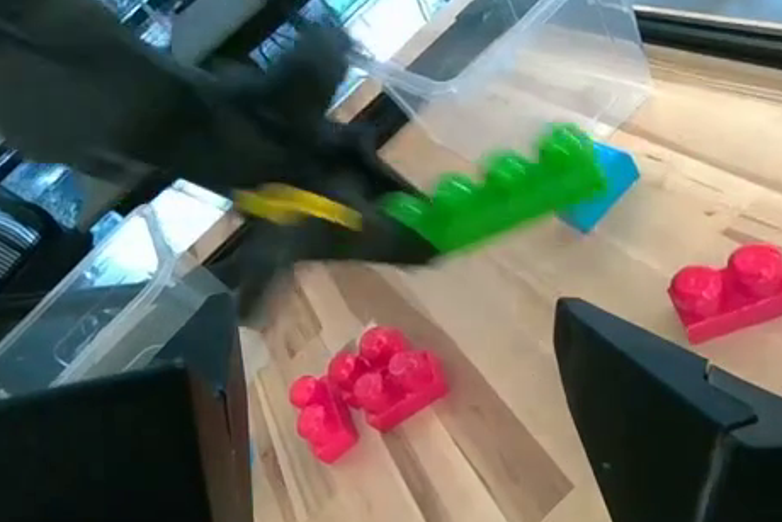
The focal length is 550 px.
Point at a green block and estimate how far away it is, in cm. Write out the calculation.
Position in the image: (526, 189)
Endpoints: (411, 227), (594, 154)
Span in pixels = sqrt((594 - 411)^2 + (227 - 154)^2) = 197 px
Actual span: about 10.5 cm
Depth = focal length * actual span / span in pixels = 550 * 10.5 / 197 = 29.3 cm
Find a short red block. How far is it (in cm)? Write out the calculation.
Position in the image: (726, 300)
Endpoints: (726, 266), (747, 326)
Span in pixels = sqrt((747 - 726)^2 + (326 - 266)^2) = 64 px
Actual span: about 3.5 cm
Depth = focal length * actual span / span in pixels = 550 * 3.5 / 64 = 30.1 cm
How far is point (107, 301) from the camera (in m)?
0.59
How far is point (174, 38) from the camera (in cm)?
109.4
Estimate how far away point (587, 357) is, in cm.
9.2
